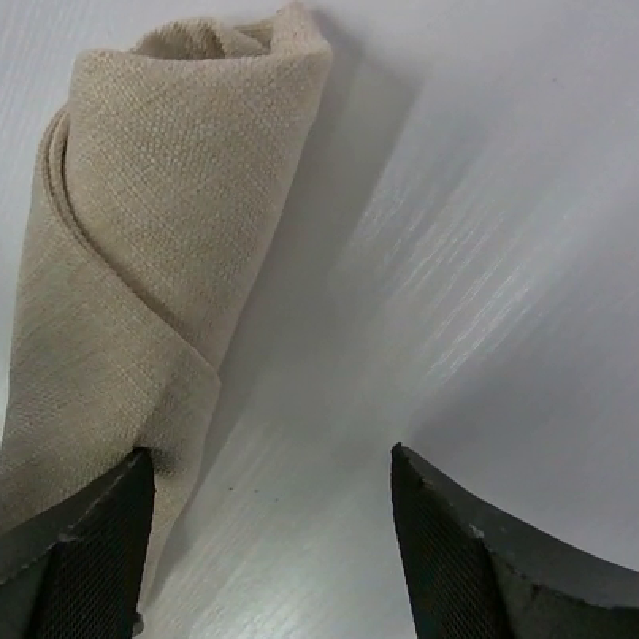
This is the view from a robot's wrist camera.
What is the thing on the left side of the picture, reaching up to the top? A folded beige cloth
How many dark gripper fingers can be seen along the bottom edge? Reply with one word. Two
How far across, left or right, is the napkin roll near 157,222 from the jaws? left by 2.2 cm
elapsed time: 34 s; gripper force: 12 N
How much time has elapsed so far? So far, 34 seconds have elapsed.
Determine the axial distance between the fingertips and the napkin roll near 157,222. 2.0 cm
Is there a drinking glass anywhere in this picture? No, there isn't.
